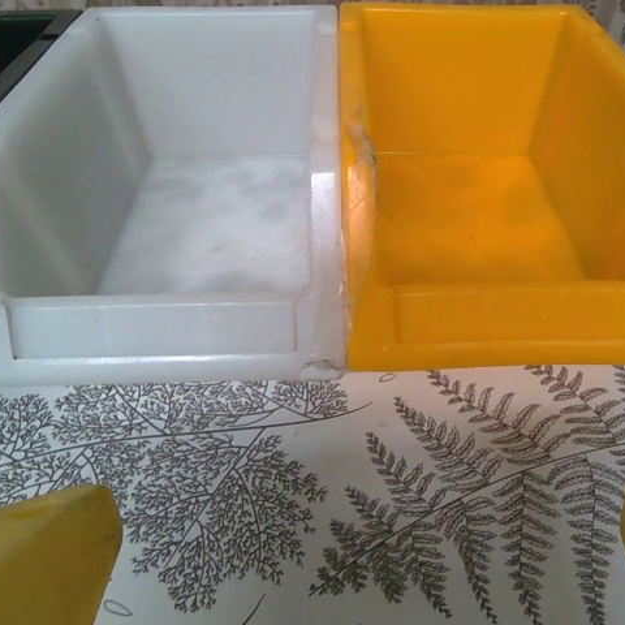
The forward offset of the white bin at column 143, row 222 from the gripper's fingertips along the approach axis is 19 centimetres.
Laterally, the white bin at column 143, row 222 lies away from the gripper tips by 11 centimetres to the left.
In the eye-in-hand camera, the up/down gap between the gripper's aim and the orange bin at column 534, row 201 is 1 centimetre up.
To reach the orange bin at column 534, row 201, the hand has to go right.
